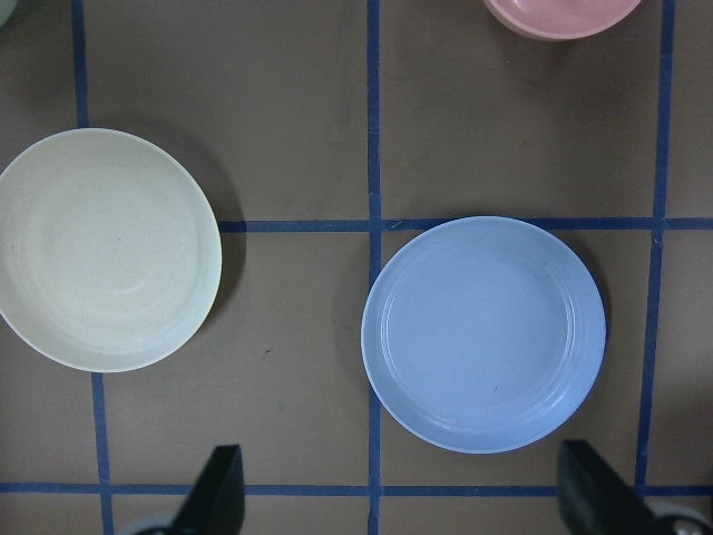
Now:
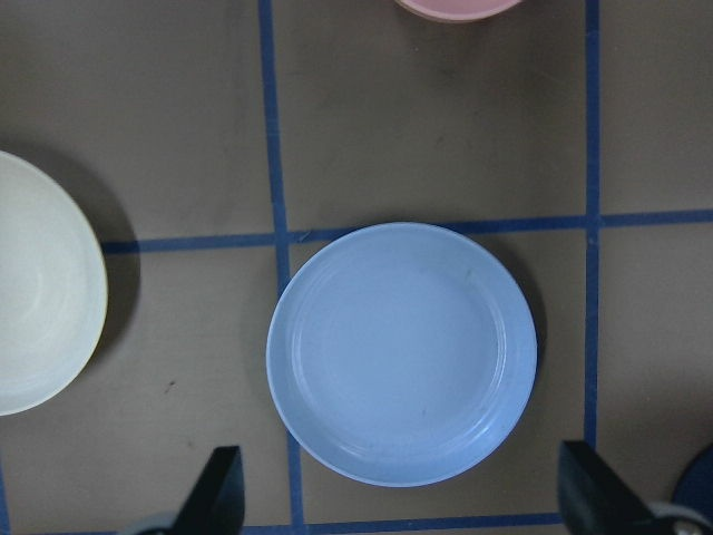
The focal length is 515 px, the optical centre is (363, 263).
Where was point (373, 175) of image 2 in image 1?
[463, 172]
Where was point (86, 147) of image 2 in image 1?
[206, 135]
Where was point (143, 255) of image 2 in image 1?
[249, 235]
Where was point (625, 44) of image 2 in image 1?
[696, 65]
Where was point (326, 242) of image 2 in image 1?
[419, 231]
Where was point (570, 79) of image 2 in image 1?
[645, 94]
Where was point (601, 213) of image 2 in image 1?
[666, 216]
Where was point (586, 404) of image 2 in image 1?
[643, 388]
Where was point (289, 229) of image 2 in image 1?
[382, 217]
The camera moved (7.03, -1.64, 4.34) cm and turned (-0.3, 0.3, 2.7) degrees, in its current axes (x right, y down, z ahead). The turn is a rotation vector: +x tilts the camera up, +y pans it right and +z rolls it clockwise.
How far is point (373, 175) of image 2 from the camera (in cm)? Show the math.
Same point in image 1: (463, 172)
Lens distortion: small
Without the rotation = (463, 172) rotated by (0.3, -0.3, -2.7) degrees = (456, 165)
Shift in x = 456 − 373 = 83 px
Pixels from centre = 456 − 363 = 93 px
Depth = (focal length × move right − pixels from centre × move ahead) ÷ shift = (515 × 7.03 − 93 × 4.34) ÷ 83 = (3620.45 − 403.62) ÷ 83 = 3216.83 ÷ 83 = 38.8 cm
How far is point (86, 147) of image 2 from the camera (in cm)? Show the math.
Same point in image 1: (206, 135)
Lens distortion: small
Without the rotation = (206, 135) rotated by (0.3, -0.3, -2.7) degrees = (197, 140)
Shift in x = 197 − 86 = 111 px
Pixels from centre = 197 − 363 = -166 px
Depth = (focal length × move right − pixels from centre × move ahead) ÷ shift = (515 × 7.03 − (-166) × 4.34) ÷ 111 = (3620.45 − (-720.44)) ÷ 111 = 4340.89 ÷ 111 = 39.1 cm
